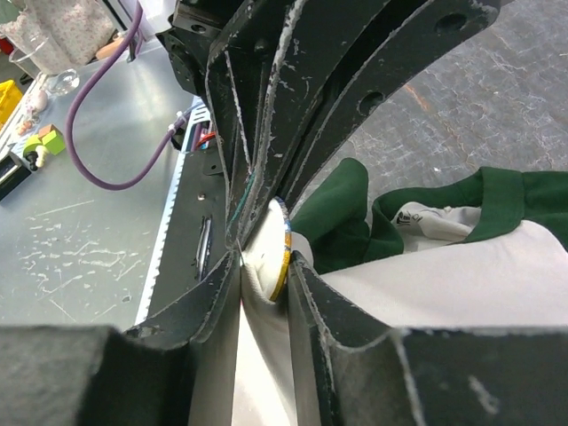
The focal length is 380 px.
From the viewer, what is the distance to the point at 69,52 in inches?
28.71

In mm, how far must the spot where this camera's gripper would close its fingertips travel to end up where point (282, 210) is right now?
23

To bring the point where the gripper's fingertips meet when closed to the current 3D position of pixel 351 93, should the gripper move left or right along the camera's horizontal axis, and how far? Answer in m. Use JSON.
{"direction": "right", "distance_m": 0.030}

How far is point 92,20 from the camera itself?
0.740m

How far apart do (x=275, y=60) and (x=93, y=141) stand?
56.3cm

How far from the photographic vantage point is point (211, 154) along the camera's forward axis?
1.506 feet

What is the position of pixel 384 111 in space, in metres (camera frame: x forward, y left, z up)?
(0.416, -0.108, 0.109)

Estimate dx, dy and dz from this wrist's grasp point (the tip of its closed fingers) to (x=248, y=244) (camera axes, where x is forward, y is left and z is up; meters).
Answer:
(0.003, 0.006, 0.005)

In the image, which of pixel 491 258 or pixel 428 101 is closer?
pixel 491 258

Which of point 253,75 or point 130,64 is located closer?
point 253,75

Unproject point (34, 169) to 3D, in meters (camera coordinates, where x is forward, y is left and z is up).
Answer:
(0.588, 0.396, 0.070)

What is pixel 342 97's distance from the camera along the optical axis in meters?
0.124

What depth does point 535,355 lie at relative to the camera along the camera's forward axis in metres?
0.034

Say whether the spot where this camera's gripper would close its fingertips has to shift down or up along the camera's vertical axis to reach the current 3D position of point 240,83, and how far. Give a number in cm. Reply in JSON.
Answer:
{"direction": "up", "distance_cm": 6.7}

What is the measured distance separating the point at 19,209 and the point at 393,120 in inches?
20.87

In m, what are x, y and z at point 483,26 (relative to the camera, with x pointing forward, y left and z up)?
(0.104, -0.053, 0.050)

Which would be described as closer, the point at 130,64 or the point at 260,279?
the point at 260,279

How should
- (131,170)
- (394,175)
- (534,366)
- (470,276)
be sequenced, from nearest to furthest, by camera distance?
(534,366)
(470,276)
(394,175)
(131,170)

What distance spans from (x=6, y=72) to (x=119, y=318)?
12.990 feet

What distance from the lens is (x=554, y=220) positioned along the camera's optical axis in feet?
0.867

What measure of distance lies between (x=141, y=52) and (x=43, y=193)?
1.080 feet

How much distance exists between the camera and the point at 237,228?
0.159 m

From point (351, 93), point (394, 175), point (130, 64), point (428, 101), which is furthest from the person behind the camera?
point (130, 64)

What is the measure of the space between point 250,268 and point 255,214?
0.82 inches

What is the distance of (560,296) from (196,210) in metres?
0.324

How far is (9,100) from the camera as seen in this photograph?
245.2 cm

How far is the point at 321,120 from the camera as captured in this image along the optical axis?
0.424ft
